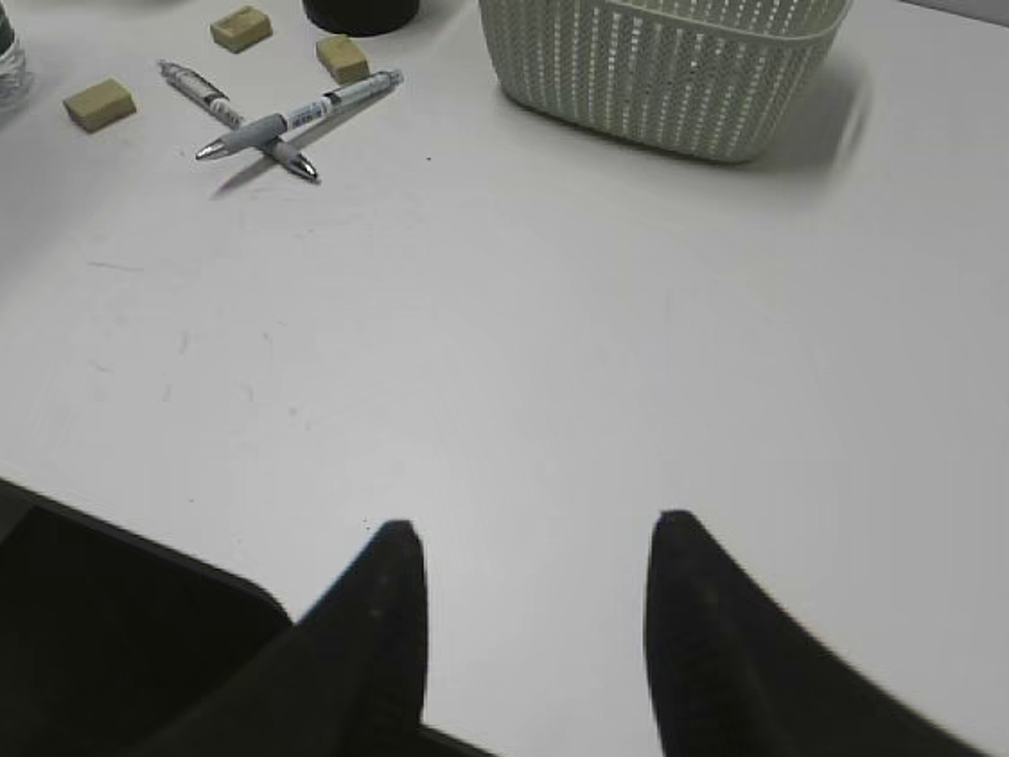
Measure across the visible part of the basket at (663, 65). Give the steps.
Physical span ≈ 18.1 cm
Edge pixels: (500, 81), (810, 81)
Apparent span = 810 - 500 = 310 px
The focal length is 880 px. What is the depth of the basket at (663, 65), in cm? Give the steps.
Depth = focal length · physical span / apparent span = 880 · 18.1 / 310 = 51.4 cm
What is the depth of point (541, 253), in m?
0.47
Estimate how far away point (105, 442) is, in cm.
39.7
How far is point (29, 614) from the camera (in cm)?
113.4
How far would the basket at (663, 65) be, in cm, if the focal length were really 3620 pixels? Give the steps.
Depth = focal length · physical span / apparent span = 3620 · 18.1 / 310 = 211.4 cm
